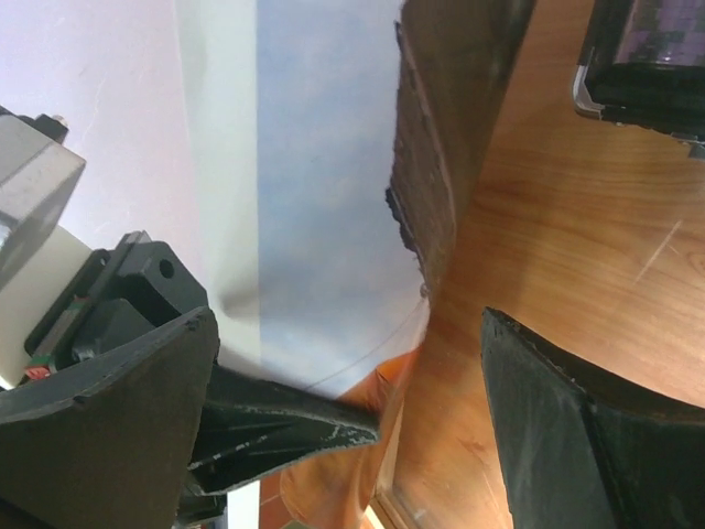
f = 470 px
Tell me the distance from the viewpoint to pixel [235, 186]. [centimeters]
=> 12.7 cm
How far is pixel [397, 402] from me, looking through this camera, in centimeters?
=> 20.5 cm
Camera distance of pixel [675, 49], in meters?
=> 0.152 m
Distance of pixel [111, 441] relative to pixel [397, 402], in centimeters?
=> 13.5 cm
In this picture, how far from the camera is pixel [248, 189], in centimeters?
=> 12.7 cm
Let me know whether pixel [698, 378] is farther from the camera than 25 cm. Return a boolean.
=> false
